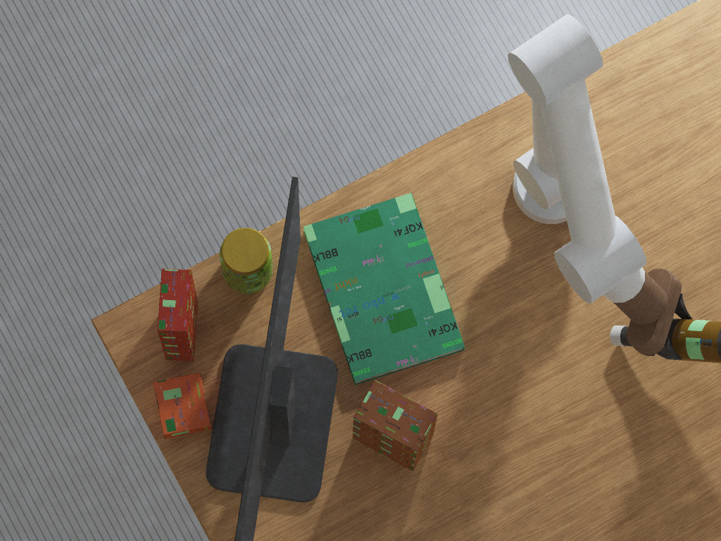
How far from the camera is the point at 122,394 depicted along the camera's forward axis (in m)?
4.467

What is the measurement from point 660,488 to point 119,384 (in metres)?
1.163

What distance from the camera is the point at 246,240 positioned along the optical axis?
3670 millimetres

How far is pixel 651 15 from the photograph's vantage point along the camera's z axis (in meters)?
4.657

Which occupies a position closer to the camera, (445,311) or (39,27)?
(445,311)

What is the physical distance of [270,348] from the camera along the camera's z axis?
10.919ft

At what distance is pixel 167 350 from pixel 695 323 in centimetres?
76.5

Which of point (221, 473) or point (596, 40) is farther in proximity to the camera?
point (596, 40)

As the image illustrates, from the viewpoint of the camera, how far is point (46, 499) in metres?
4.419

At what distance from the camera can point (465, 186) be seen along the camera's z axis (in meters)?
3.816

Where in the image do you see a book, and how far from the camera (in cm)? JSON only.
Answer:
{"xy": [383, 289], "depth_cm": 375.1}

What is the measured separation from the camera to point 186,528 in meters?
4.409

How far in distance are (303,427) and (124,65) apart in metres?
1.147

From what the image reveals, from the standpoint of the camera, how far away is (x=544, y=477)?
145.93 inches

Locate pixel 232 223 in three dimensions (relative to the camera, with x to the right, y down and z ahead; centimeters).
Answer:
(-23.0, -8.4, 454.8)

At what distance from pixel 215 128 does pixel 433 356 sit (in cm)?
101.7

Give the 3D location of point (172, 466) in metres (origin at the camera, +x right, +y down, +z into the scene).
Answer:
(-0.275, 0.287, 3.704)
